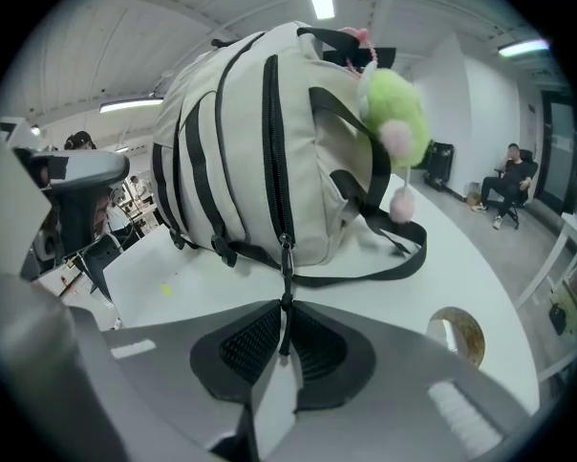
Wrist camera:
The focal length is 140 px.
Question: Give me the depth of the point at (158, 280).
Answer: Approx. 6.8 in.

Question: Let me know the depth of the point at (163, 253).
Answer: Approx. 9.4 in.

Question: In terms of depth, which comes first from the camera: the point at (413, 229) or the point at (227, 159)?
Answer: The point at (227, 159).

